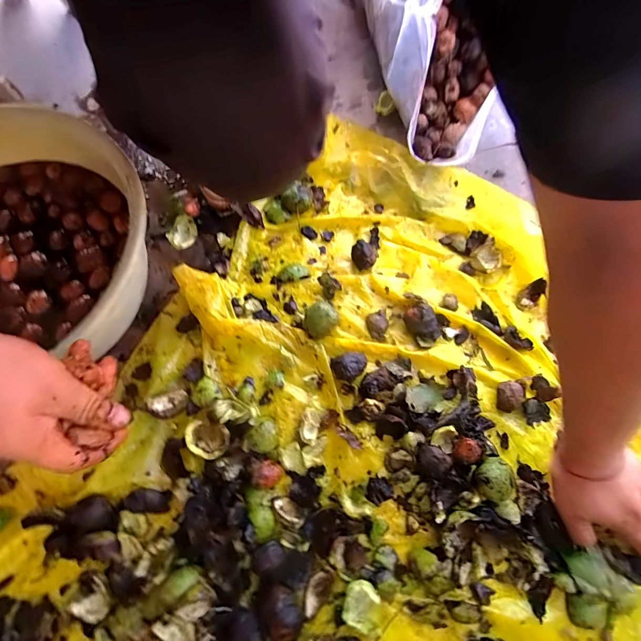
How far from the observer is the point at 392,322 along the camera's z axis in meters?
0.460

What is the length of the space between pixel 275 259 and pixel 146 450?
0.956 feet

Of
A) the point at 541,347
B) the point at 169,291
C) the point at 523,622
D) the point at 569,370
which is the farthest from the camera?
the point at 169,291

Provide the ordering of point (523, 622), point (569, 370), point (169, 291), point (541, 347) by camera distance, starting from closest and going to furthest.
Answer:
point (569, 370) → point (523, 622) → point (541, 347) → point (169, 291)

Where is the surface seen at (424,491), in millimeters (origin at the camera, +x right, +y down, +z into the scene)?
(117, 193, 389)

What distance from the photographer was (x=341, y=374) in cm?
41.8

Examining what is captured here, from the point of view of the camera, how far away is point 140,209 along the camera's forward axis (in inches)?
14.47

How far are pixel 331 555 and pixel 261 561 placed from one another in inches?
2.88

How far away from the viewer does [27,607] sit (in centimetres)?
36.5

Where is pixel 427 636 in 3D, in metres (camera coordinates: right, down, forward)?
(0.110, 0.325, 0.356)

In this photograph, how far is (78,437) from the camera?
26.7 cm

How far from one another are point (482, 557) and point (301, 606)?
199 mm

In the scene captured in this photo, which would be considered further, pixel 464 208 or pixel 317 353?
pixel 464 208

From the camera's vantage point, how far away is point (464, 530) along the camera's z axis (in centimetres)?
38.4

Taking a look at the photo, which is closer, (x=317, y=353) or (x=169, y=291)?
(x=317, y=353)

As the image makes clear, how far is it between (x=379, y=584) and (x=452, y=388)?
0.229 meters

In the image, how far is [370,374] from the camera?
1.413 ft

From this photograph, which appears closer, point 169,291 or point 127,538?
point 127,538

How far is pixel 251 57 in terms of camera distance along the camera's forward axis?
20.1cm

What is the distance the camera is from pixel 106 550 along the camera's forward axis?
1.193 feet

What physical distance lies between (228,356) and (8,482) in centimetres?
27.2

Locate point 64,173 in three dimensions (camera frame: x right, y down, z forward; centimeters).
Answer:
(-33.8, -19.5, 45.5)

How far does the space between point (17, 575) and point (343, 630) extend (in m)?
0.354
